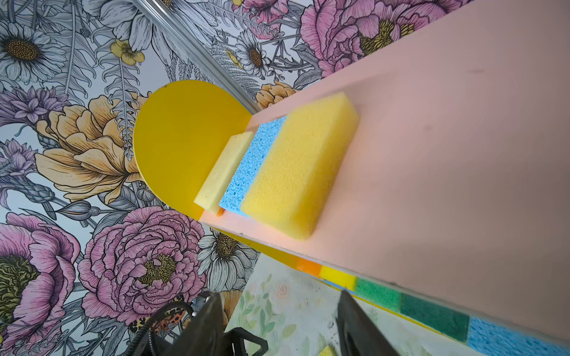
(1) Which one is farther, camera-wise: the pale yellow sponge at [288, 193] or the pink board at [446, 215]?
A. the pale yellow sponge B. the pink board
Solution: A. the pale yellow sponge
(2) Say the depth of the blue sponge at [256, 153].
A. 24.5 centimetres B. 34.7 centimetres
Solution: A. 24.5 centimetres
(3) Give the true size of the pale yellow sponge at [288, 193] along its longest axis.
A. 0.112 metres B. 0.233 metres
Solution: A. 0.112 metres
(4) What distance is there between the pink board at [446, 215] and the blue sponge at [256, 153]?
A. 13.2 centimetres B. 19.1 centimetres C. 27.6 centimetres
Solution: B. 19.1 centimetres
